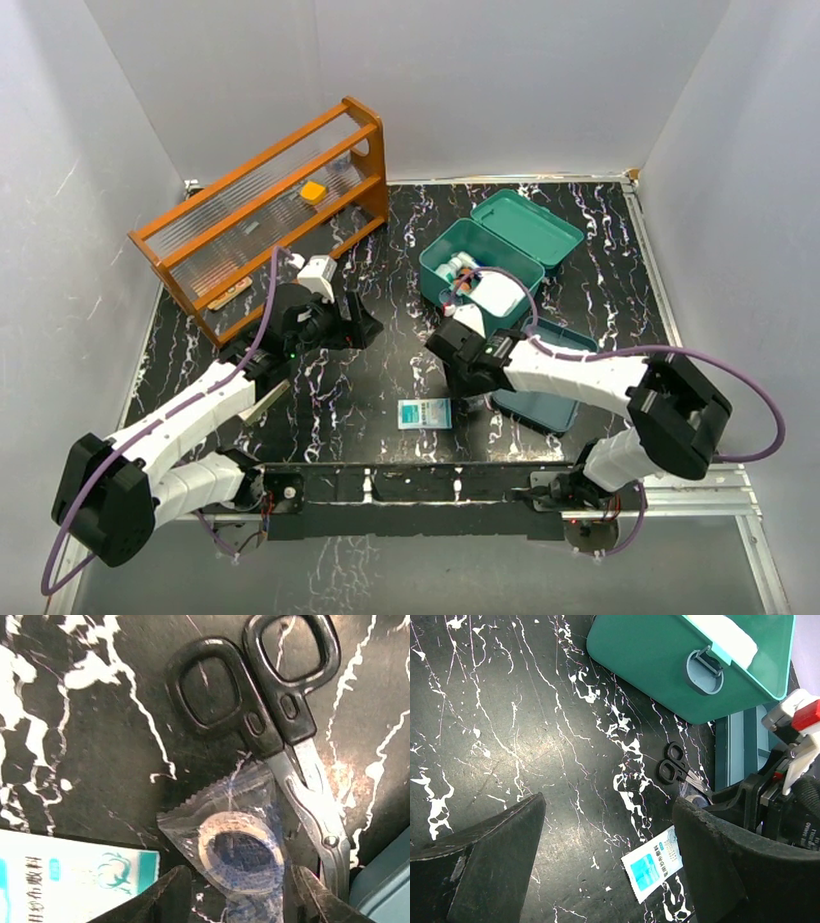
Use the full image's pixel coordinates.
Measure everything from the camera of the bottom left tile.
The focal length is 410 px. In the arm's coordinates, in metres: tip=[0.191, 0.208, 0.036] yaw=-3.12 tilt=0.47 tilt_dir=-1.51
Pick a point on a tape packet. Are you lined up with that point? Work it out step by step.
Tape packet: at (237, 849)
Going straight down, the gripper lands at: (237, 864)
Error right in the picture ≈ 0.000 m
Error up in the picture ≈ 0.006 m
Picture right, in the arm's axes = (cos(yaw), sin(yaw)) = (cos(-3.12), sin(-3.12)) = (-1.000, -0.022)
Picture up, in the arm's axes = (-sin(yaw), cos(yaw)) = (0.022, -1.000)
Move = error right × picture right + error up × picture up = 0.000 × (-1.000, -0.022) + 0.006 × (0.022, -1.000) = (0.000, -0.006) m
Target = tip + move = (0.191, 0.208) + (0.000, -0.006) = (0.191, 0.202) m
Length of the move = √(0.000² + (-0.006)²) = 0.006 m
Lined up (within 0.02 m)? 0.006 < 0.02, so yes
